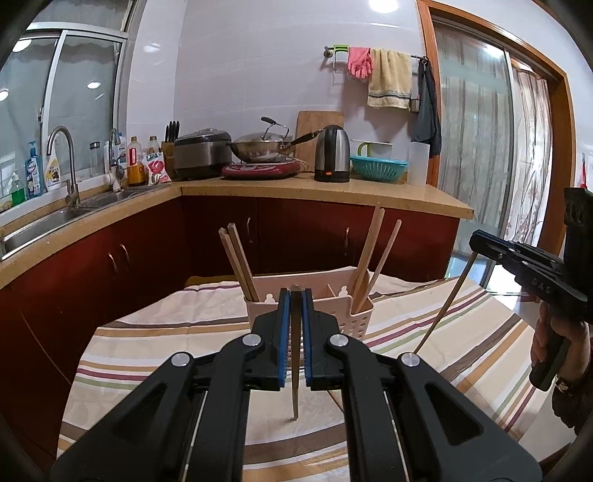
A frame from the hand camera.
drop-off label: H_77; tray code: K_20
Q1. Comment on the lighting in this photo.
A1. Bright and clear indoor lighting

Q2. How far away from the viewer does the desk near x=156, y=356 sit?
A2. 31.4cm.

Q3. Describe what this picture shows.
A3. A gripper is held over a table with a striped cloth and a pale basket holding wooden sticks, in a kitchen with dark red cabinets, while a hand holds another black gripper at the right.

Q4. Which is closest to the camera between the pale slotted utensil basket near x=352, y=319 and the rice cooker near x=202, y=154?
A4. The pale slotted utensil basket.

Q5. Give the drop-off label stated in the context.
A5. H_77

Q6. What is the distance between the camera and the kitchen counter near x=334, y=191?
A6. 71.9cm.

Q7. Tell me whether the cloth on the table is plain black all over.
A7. No, the cloth is pale with coloured stripes.

